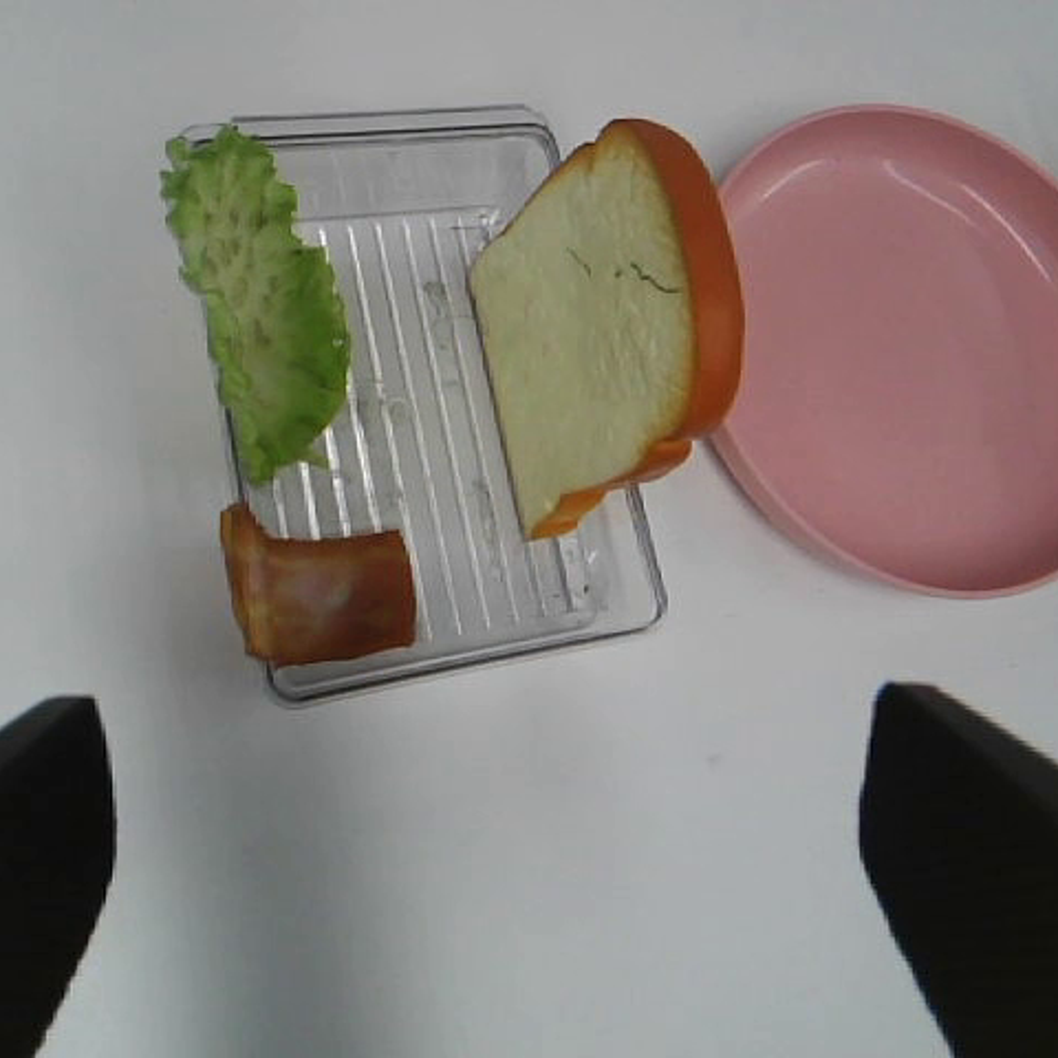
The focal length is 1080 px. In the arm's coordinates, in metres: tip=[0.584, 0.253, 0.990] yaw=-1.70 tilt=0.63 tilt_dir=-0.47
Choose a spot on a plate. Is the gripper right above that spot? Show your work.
Plate: pixel (942, 419)
Where the gripper would land: (284, 740)
Error right in the picture ≈ 0.267 m
Error up in the picture ≈ 0.134 m
Picture right, in the arm's axes = (cos(yaw), sin(yaw)) = (cos(-1.70), sin(-1.70)) = (-0.129, -0.992)
Picture up, in the arm's axes = (-sin(yaw), cos(yaw)) = (0.992, -0.129)
Move = error right × picture right + error up × picture up = 0.267 × (-0.129, -0.992) + 0.134 × (0.992, -0.129) = (0.098, -0.282) m
Target = tip + move = (0.584, 0.253) + (0.098, -0.282) = (0.682, -0.029) m
Distance to move = √(0.098² + (-0.282)²) = 0.299 m
Lined up (within 0.02 m)? 0.299 ≥ 0.02, so no
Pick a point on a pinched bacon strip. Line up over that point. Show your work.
Pinched bacon strip: pixel (316, 600)
Where the gripper would land: (284, 740)
Error right in the picture ≈ 0.008 m
Error up in the picture ≈ 0.046 m
Picture right, in the arm's axes = (cos(yaw), sin(yaw)) = (cos(-1.70), sin(-1.70)) = (-0.129, -0.992)
Picture up, in the arm's axes = (-sin(yaw), cos(yaw)) = (0.992, -0.129)
Move = error right × picture right + error up × picture up = 0.008 × (-0.129, -0.992) + 0.046 × (0.992, -0.129) = (0.045, -0.014) m
Target = tip + move = (0.584, 0.253) + (0.045, -0.014) = (0.629, 0.239) m
Distance to move = √(0.045² + (-0.014)²) = 0.047 m
Lined up to begin with (within 0.02 m)? 0.047 ≥ 0.02, so no
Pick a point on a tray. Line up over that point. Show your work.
Tray: pixel (408, 192)
Where the gripper would land: (284, 740)
Error right in the picture ≈ 0.038 m
Error up in the picture ≈ 0.209 m
Picture right, in the arm's axes = (cos(yaw), sin(yaw)) = (cos(-1.70), sin(-1.70)) = (-0.129, -0.992)
Picture up, in the arm's axes = (-sin(yaw), cos(yaw)) = (0.992, -0.129)
Move = error right × picture right + error up × picture up = 0.038 × (-0.129, -0.992) + 0.209 × (0.992, -0.129) = (0.202, -0.065) m
Target = tip + move = (0.584, 0.253) + (0.202, -0.065) = (0.786, 0.188) m
Distance to move = √(0.202² + (-0.065)²) = 0.212 m
Lined up to begin with (within 0.02 m)? 0.212 ≥ 0.02, so no
